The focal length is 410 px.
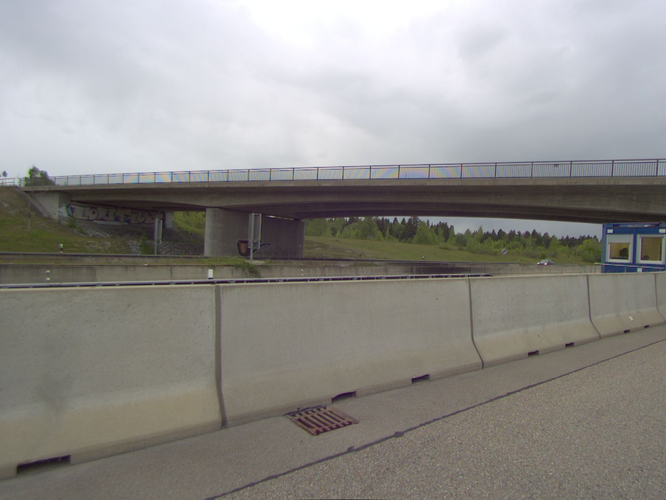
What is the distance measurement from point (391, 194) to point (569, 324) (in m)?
29.4

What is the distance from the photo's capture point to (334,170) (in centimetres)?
3597

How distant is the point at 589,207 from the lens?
29.5 metres

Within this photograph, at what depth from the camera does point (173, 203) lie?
53.7 m

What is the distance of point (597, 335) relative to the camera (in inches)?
288

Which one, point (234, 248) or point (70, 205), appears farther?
point (70, 205)

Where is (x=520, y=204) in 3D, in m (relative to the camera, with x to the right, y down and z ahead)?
(14.76, -3.45, 31.71)

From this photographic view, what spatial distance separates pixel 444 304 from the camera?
532 centimetres

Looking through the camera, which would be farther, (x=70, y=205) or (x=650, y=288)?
(x=70, y=205)

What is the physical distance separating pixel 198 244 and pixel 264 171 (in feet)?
62.8

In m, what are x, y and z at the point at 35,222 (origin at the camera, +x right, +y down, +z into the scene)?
(-34.83, -3.12, 49.35)

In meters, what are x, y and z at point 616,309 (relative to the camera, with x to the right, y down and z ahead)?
(5.81, 1.17, 8.19)

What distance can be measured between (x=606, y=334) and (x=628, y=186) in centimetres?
2558

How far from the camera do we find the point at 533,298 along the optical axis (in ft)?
21.3

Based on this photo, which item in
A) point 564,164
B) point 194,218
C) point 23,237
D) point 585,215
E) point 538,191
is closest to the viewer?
point 564,164

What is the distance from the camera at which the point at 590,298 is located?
7.62 meters

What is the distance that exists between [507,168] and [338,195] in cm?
1480

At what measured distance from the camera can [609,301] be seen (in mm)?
8042

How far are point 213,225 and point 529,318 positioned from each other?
40643 mm

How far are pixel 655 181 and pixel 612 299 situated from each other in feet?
80.1

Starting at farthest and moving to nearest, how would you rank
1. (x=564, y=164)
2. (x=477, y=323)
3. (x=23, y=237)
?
(x=23, y=237), (x=564, y=164), (x=477, y=323)

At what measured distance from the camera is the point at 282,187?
3893 centimetres

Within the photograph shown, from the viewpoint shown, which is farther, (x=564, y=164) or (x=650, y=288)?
(x=564, y=164)
